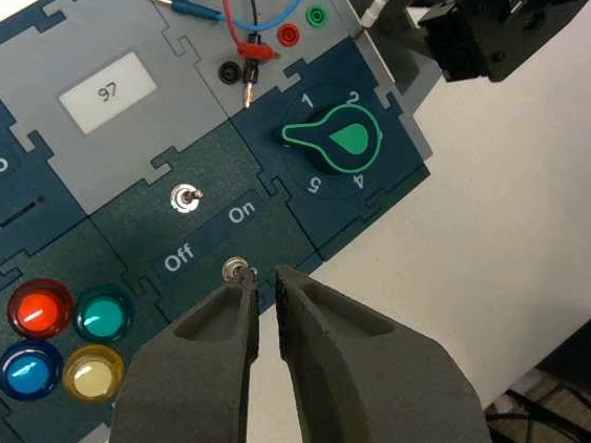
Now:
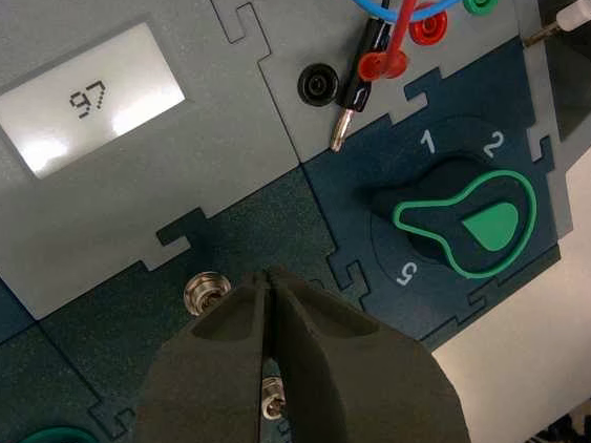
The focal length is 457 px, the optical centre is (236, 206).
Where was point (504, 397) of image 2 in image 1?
[473, 336]
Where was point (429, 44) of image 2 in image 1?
[292, 45]
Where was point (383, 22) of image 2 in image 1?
[256, 34]
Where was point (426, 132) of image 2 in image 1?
[304, 95]
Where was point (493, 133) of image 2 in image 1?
[350, 93]
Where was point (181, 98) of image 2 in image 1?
[155, 87]
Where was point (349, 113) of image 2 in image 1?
[249, 85]
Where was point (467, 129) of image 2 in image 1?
[331, 91]
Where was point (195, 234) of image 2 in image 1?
[173, 161]
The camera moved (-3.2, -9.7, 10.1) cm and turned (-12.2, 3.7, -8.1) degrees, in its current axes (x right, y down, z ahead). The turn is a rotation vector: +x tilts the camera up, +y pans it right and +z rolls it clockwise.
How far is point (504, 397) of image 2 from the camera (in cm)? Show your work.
Match in image 1: (473, 336)
Lens distortion: small
Corrected for the turn = (473, 336) rotated by (12.2, -3.7, 8.1) degrees = (415, 261)
Disparity in y = 261 − 397 = -136 px
Pixels from centre = 261 − 206 = 55 px
Depth = (focal length × move down − pixels from centre × move ahead) ÷ disparity = (457 × (-9.7) − 55 × 10.1) ÷ (-136) = (-4432.9 − 555.5) ÷ (-136) = -4988.4 ÷ (-136) = 36.7 cm
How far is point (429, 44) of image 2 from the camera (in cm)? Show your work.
Match in image 1: (292, 45)
Lens distortion: small
Corrected for the turn = (292, 45) rotated by (12.2, -3.7, 8.1) degrees = (298, -64)
Disparity in x = 298 − 429 = -131 px
Pixels from centre = 298 − 236 = 62 px
Depth = (focal length × move right − pixels from centre × move ahead) ÷ disparity = (457 × (-3.2) − 62 × 10.1) ÷ (-131) = (-1462.4 − 626.2) ÷ (-131) = -2088.6 ÷ (-131) = 15.9 cm
